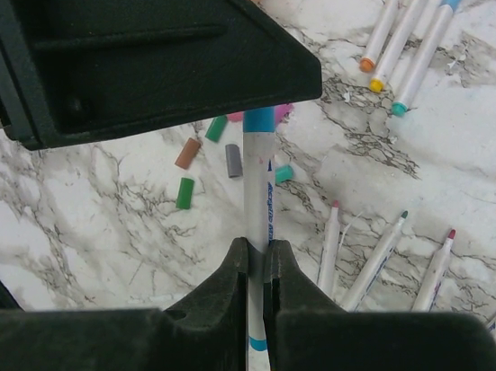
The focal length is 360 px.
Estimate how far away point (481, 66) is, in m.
0.277
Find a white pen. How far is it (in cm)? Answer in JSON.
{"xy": [374, 265], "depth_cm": 28.2}
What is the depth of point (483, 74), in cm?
27.7
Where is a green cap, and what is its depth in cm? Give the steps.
Pixel: (185, 187)
Opposite edges: (182, 208), (187, 178)
Size in the image = √((187 − 182)² + (208 − 178)²) = 30 px
Physical size ≈ 3.0 cm
Depth = focal length × physical size ÷ size in the image = 360 × 3.0 ÷ 30 = 36.0 cm
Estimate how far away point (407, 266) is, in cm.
28.3
